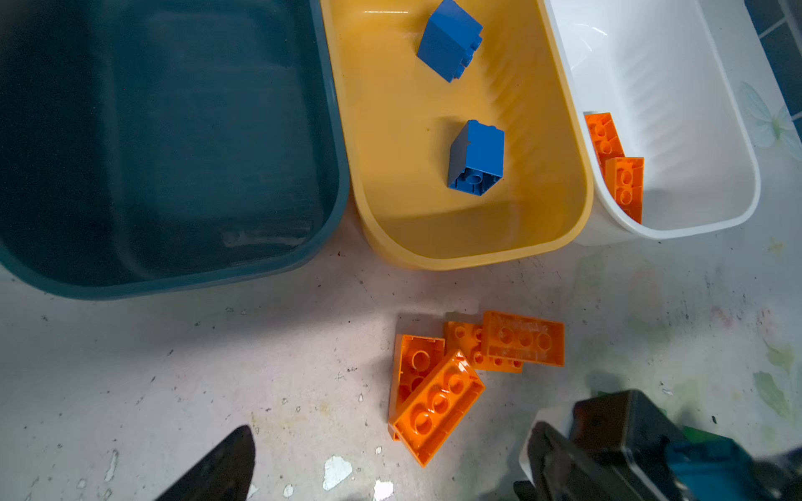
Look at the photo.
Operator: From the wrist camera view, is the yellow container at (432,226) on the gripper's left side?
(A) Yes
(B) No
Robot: B
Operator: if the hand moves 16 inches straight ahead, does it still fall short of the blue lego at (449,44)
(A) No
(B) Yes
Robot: A
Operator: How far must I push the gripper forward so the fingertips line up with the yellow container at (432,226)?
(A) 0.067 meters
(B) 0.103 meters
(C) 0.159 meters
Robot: C
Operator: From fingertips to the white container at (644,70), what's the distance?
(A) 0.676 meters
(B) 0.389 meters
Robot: B
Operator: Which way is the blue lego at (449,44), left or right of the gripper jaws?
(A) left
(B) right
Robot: B
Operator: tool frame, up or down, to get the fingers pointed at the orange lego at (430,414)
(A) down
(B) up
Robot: A
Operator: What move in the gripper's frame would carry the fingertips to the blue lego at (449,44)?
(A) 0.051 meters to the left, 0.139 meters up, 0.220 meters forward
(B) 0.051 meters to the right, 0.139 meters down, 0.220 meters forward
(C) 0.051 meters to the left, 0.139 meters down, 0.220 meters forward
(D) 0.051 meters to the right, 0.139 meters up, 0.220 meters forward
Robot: D
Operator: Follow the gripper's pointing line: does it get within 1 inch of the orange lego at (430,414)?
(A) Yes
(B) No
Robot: B
